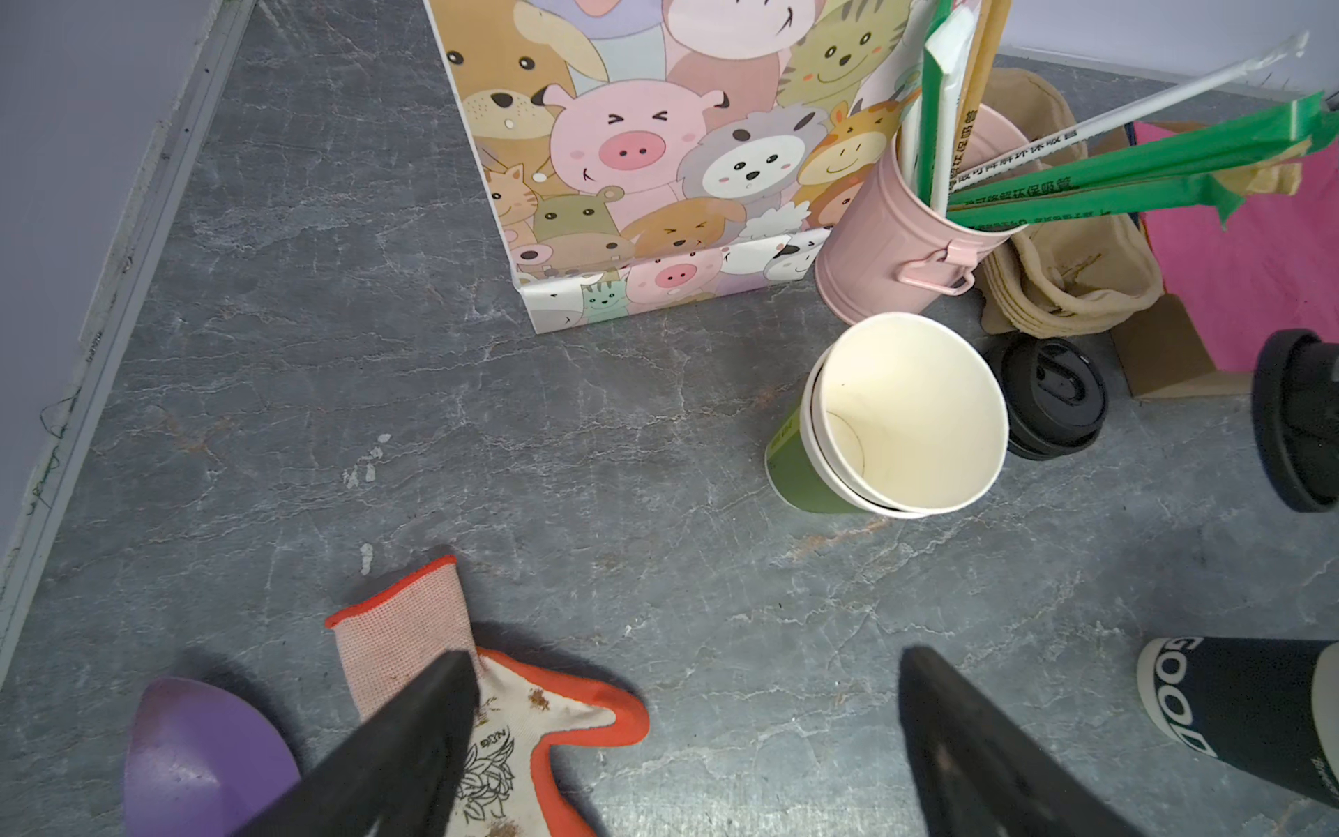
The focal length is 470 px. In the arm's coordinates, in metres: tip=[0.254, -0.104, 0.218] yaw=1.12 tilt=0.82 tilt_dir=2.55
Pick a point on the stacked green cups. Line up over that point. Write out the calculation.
Stacked green cups: at (899, 413)
Going straight down, the gripper lands at: (624, 618)
Error right in the picture ≈ 0.153 m
Error up in the picture ≈ 0.107 m
Picture right, in the arm's axes = (cos(yaw), sin(yaw)) = (cos(1.12), sin(1.12)) = (0.436, 0.900)
Picture up, in the arm's axes = (-sin(yaw), cos(yaw)) = (-0.900, 0.436)
Move = error right × picture right + error up × picture up = 0.153 × (0.436, 0.900) + 0.107 × (-0.900, 0.436) = (-0.030, 0.184) m
Goal = tip + move = (0.254, -0.104) + (-0.030, 0.184) = (0.224, 0.080) m
Length of the move = √((-0.030)² + 0.184²) = 0.186 m
Lined up to begin with (within 0.02 m)? 0.186 ≥ 0.02, so no
